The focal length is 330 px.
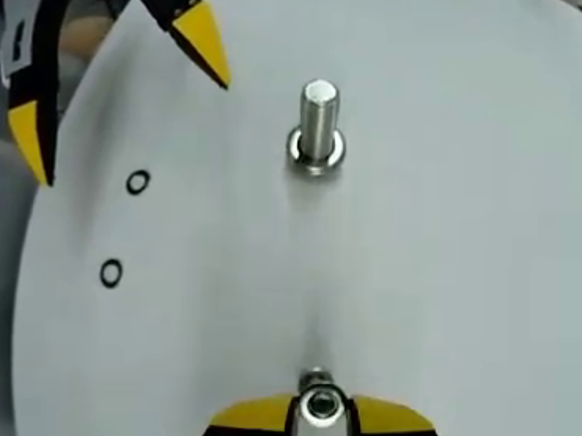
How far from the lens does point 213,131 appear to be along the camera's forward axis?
22.4 centimetres

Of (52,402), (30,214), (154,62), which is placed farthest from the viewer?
(154,62)

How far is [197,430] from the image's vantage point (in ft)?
0.516

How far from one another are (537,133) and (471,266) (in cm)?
14.9

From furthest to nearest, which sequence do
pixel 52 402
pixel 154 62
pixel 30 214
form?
pixel 154 62 > pixel 30 214 > pixel 52 402

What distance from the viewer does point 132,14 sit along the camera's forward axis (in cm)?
29.1

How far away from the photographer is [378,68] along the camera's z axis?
0.243 meters

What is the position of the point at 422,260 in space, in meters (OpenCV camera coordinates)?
(0.079, 0.025, 0.189)

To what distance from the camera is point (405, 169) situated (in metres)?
0.210

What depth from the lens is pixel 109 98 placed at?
244 mm

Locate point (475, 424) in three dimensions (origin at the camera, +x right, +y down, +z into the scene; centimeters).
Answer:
(11.2, 12.3, 15.1)

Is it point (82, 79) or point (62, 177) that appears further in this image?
point (82, 79)

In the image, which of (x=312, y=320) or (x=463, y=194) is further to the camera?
(x=463, y=194)

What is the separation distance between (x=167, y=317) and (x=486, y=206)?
21.7 cm

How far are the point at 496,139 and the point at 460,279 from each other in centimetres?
12.0

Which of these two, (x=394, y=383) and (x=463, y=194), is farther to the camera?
(x=463, y=194)

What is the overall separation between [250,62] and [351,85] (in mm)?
82

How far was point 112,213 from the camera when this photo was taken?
206mm

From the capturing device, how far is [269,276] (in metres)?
0.188

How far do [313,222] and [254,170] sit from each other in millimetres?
52

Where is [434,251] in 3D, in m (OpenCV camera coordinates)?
(0.088, 0.019, 0.190)

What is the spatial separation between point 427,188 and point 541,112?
0.164m

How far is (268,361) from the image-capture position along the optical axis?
171 millimetres
